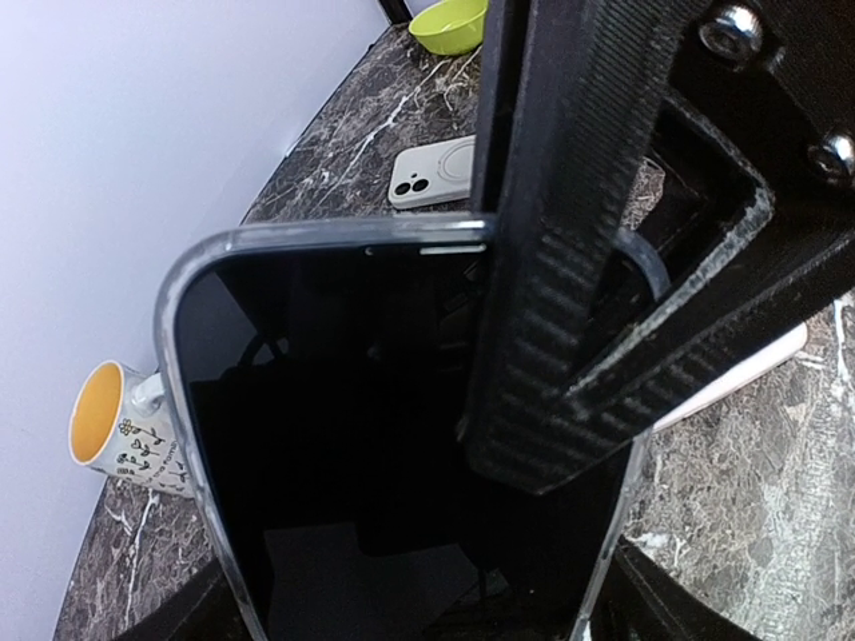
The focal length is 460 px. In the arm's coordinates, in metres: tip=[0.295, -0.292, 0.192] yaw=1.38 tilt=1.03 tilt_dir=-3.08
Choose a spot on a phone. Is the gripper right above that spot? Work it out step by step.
Phone: pixel (432, 174)
Where the gripper would land: (427, 564)
Error right in the picture ≈ -0.055 m
Error up in the picture ≈ 0.330 m
Picture right, in the arm's axes = (cos(yaw), sin(yaw)) = (cos(1.38), sin(1.38)) = (0.190, 0.982)
Picture up, in the arm's axes = (-sin(yaw), cos(yaw)) = (-0.982, 0.190)
Move = error right × picture right + error up × picture up = -0.055 × (0.190, 0.982) + 0.330 × (-0.982, 0.190) = (-0.335, 0.009) m
Goal = tip + move = (0.295, -0.292) + (-0.335, 0.009) = (-0.040, -0.283) m
Length of the move = √((-0.335)² + 0.009²) = 0.335 m
Lined up (within 0.02 m)? 0.335 ≥ 0.02, so no
